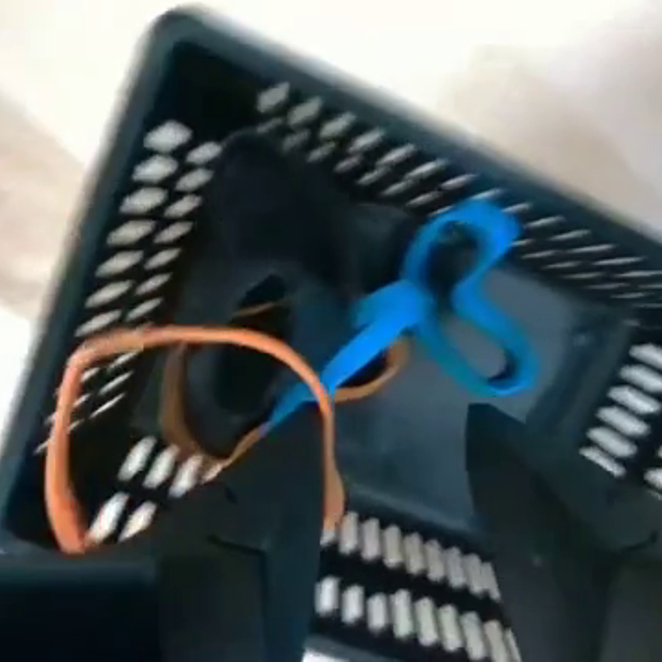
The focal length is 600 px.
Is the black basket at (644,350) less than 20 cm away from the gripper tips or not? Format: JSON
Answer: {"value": true}
